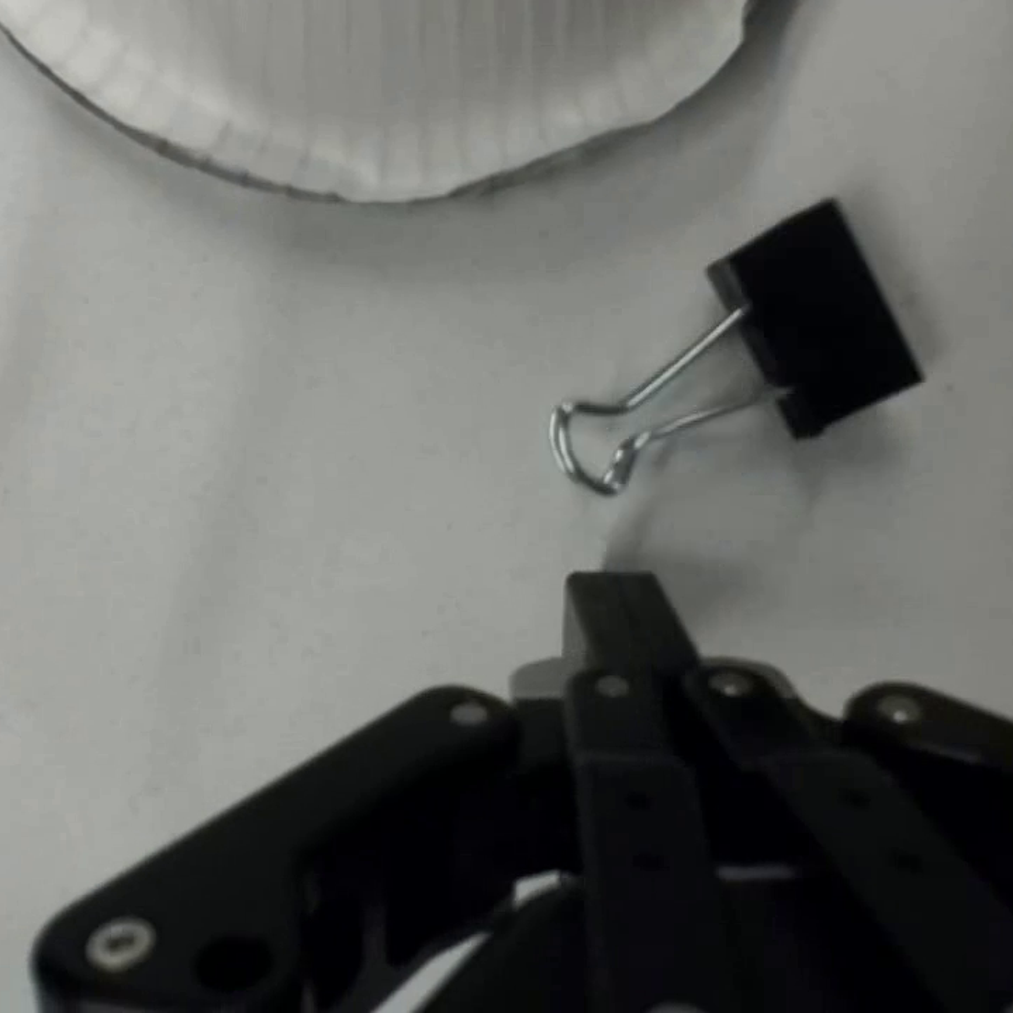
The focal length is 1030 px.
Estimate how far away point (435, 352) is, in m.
0.171
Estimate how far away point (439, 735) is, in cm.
11.5
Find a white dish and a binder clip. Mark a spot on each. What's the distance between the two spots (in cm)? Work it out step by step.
White dish: pixel (360, 100), depth: about 15.0 cm
Binder clip: pixel (811, 318), depth: about 16.3 cm
Difference across the image: about 7.6 cm
Depth difference = 16.3 - 15.0 = 1.3 cm
Distance = sqrt(difference across the image^2 + depth difference^2) = sqrt(7.6^2 + 1.3^2) = 7.7 cm
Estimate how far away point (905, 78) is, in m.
0.169
